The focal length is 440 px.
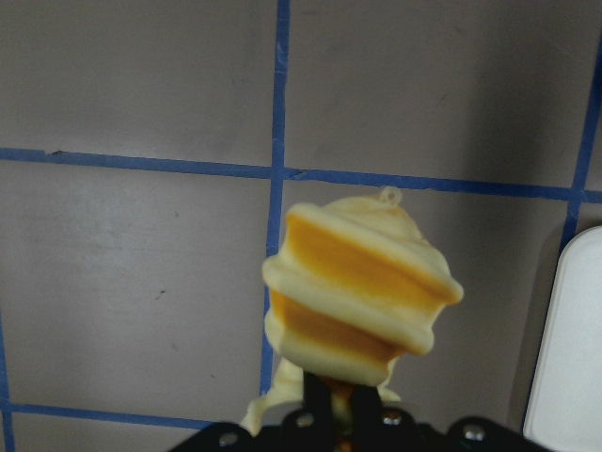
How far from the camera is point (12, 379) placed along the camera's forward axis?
0.41 m

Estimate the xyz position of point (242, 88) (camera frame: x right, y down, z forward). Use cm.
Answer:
(-4.7, -10.7, 33.9)

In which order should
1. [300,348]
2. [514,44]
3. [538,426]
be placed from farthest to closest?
[538,426] → [514,44] → [300,348]

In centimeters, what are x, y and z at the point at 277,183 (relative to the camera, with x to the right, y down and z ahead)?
(-2.0, -3.5, 35.4)

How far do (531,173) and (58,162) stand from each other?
0.38m

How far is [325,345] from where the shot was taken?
13.7 centimetres

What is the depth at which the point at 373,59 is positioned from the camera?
330mm

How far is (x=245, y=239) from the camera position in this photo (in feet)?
1.20

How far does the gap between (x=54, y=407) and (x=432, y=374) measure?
35.2cm

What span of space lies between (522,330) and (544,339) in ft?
0.07

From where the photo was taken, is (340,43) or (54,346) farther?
(54,346)

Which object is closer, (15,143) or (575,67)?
(575,67)

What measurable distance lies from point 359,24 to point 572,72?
16.4 cm

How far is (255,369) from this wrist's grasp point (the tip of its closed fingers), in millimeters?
249

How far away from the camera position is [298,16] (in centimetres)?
32.6

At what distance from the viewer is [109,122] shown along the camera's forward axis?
348 mm

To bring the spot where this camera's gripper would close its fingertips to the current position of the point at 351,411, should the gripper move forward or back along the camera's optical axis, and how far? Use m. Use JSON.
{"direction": "back", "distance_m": 0.027}

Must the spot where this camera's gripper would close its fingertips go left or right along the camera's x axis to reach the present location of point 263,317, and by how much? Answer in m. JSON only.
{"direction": "left", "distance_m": 0.046}

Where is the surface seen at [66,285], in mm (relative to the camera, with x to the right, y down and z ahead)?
(-207, 52, 382)

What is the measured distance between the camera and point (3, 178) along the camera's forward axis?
1.187 feet

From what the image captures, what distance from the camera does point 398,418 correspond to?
0.11 metres

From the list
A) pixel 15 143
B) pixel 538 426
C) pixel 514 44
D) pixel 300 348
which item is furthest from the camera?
pixel 538 426

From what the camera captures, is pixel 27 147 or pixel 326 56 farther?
pixel 27 147

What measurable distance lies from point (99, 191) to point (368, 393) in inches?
12.12

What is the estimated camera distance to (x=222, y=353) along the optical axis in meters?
0.39

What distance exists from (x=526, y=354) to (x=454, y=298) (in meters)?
0.29

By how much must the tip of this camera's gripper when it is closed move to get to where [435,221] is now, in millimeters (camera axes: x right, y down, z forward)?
(96, -61, 196)
